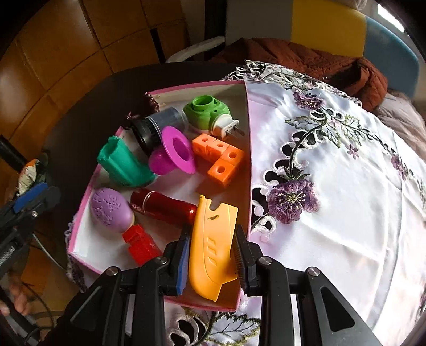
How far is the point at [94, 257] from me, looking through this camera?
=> 147 mm
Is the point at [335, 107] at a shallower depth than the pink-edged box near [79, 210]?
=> Nope
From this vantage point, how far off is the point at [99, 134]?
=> 274 mm
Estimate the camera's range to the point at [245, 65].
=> 308 mm
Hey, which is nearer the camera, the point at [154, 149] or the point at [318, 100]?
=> The point at [154, 149]
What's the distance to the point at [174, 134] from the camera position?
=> 165 mm
